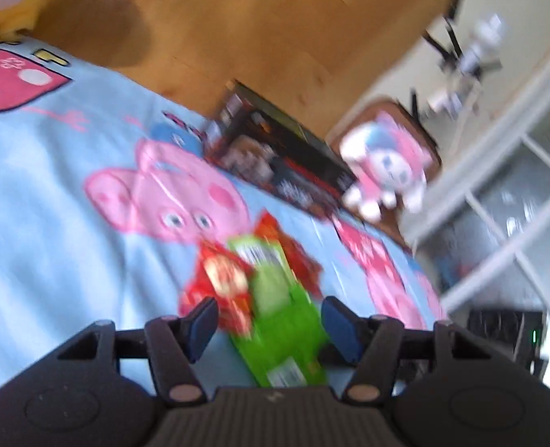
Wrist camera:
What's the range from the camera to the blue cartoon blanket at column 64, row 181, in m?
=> 0.160m
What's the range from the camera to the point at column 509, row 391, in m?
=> 0.047m
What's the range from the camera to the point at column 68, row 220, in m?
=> 0.144m
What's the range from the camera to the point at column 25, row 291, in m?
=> 0.101m
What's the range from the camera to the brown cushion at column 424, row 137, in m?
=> 0.643m
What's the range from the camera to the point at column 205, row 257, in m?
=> 0.188m
